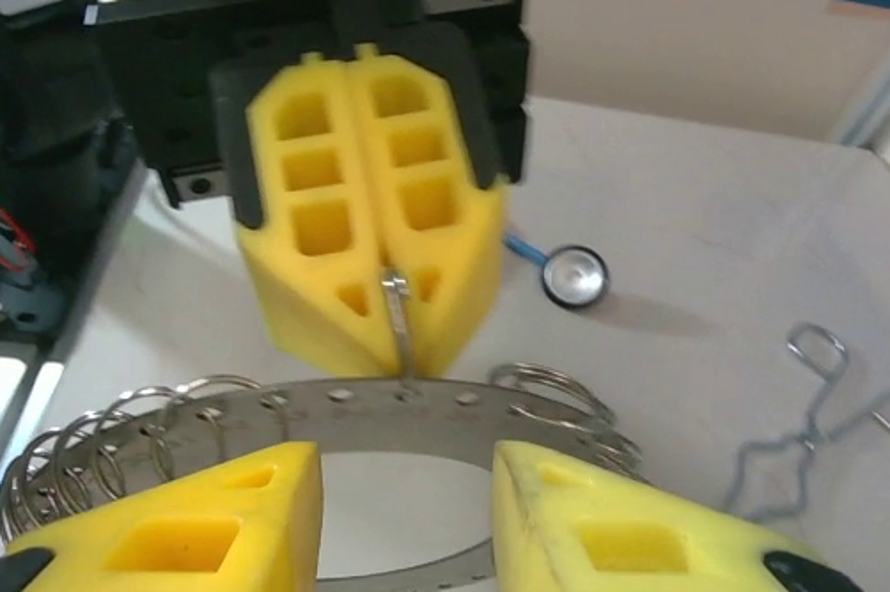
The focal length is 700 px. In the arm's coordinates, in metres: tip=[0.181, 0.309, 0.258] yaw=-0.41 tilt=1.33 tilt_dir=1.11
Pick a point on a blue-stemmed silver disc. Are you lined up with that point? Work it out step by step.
Blue-stemmed silver disc: at (573, 275)
Where the gripper would land if lowered straight down: below the image
Offset right in the image ≈ 0.162 m
Offset up in the image ≈ 0.292 m
Image right, in the arm's axes = (cos(yaw), sin(yaw)) = (cos(-0.41), sin(-0.41)) = (0.917, -0.399)
Image up, in the arm's axes = (-sin(yaw), cos(yaw)) = (0.399, 0.917)
Move = offset right × image right + offset up × image up = 0.162 × (0.917, -0.399) + 0.292 × (0.399, 0.917) = (0.265, 0.203) m
New position = tip + move = (0.181, 0.309) + (0.265, 0.203) = (0.446, 0.512) m
Distance to move = √(0.265² + 0.203²) = 0.334 m
Lined up (within 0.02 m)? 0.334 ≥ 0.02, so no
